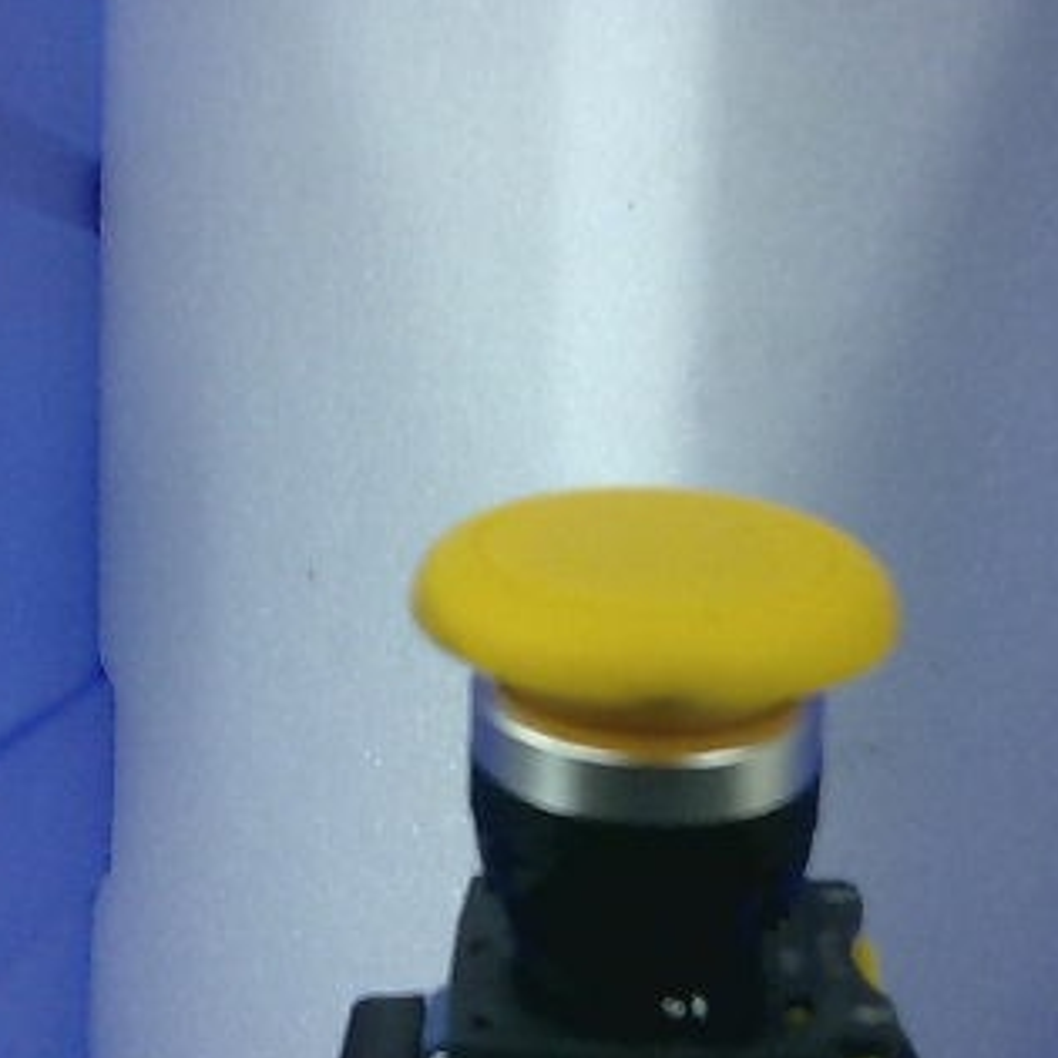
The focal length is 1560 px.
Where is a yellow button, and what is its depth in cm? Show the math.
Location: (623, 609)
Edges: (414, 609), (895, 609)
Apparent span = 895 - 414 = 481 px
Real span ≈ 4.2 cm
Depth = focal length * real span / apparent span = 1560 * 4.2 / 481 = 13.6 cm
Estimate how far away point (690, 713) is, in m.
0.127
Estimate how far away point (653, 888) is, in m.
0.131
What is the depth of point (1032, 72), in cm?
24.9
